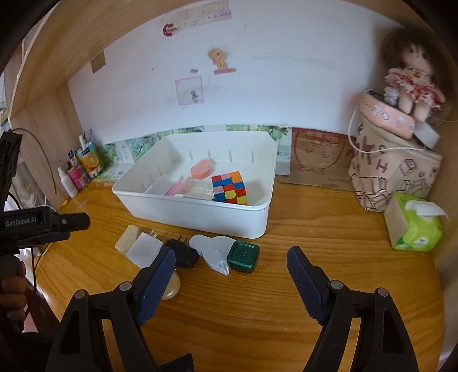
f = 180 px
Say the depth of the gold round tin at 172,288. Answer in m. 0.221
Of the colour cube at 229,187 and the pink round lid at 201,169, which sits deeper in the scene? pink round lid
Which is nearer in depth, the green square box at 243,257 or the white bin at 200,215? green square box
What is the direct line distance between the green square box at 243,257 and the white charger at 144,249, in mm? 162
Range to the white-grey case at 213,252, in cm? 25.5
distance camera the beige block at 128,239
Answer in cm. 28.3
